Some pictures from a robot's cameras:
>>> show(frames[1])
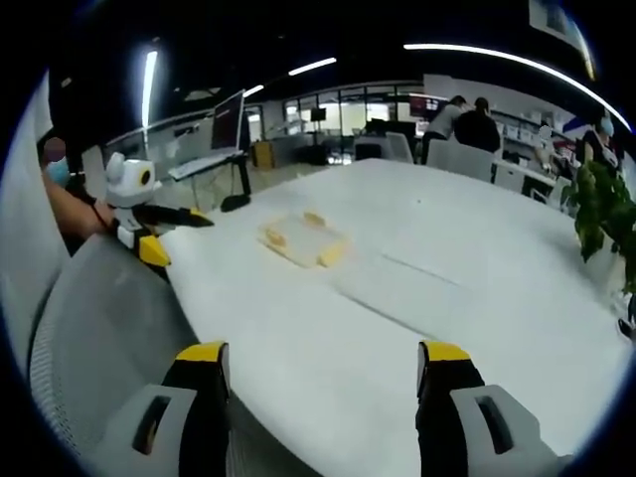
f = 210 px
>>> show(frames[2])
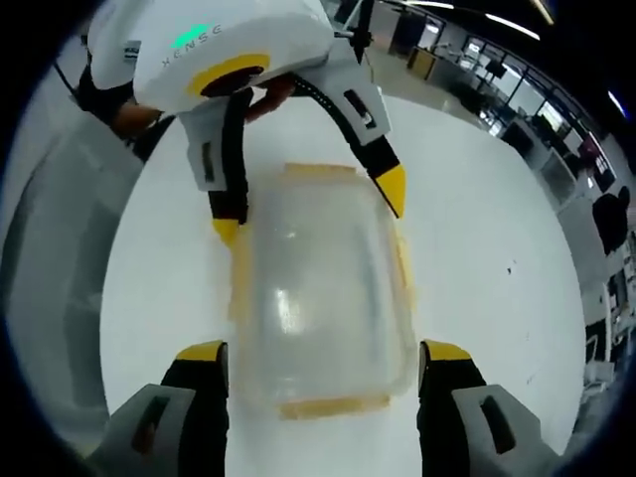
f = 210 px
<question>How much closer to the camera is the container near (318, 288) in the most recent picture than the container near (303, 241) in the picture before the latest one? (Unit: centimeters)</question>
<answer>21.9cm.</answer>
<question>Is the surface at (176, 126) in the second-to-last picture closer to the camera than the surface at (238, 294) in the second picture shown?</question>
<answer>No.</answer>
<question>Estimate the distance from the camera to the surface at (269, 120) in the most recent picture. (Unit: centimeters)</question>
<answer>~31.1cm.</answer>
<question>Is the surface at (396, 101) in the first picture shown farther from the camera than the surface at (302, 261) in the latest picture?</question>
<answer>Yes.</answer>
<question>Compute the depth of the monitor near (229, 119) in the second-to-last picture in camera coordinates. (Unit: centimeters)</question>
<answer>~66.5cm.</answer>
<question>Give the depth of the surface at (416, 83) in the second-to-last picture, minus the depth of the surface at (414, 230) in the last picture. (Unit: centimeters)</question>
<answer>330.2cm.</answer>
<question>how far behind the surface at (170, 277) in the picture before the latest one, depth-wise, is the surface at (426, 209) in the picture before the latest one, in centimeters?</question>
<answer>~18.0cm.</answer>
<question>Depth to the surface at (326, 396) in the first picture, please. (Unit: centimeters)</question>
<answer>~16.1cm.</answer>
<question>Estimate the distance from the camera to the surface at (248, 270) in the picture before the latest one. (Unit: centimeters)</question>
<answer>~33.2cm.</answer>
